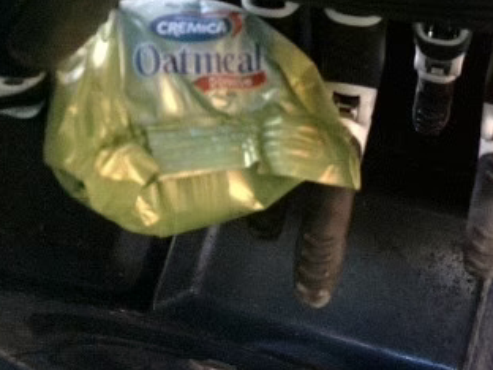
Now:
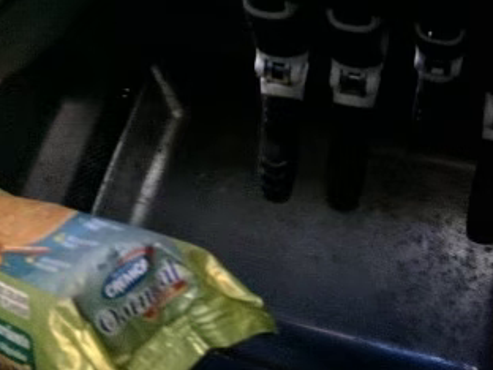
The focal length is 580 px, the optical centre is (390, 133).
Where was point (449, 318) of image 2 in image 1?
[440, 332]
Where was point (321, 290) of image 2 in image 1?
[346, 309]
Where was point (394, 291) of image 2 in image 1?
[399, 311]
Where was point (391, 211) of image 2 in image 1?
[397, 250]
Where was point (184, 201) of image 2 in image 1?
[239, 239]
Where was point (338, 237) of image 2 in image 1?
[359, 270]
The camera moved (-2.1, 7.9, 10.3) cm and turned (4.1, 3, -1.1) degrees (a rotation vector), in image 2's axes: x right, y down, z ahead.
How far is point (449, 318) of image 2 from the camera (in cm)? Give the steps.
In image 1: (440, 332)
Lens distortion: too large to triangulate
Estimated depth ≈ 31.5 cm
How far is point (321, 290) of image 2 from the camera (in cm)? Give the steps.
In image 1: (346, 309)
Lens distortion: too large to triangulate
Estimated depth ≈ 33.5 cm
